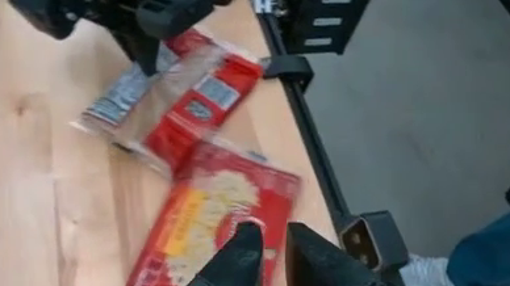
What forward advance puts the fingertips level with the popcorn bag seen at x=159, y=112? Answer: ~29.7 cm
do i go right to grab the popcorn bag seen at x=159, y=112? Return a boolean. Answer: False
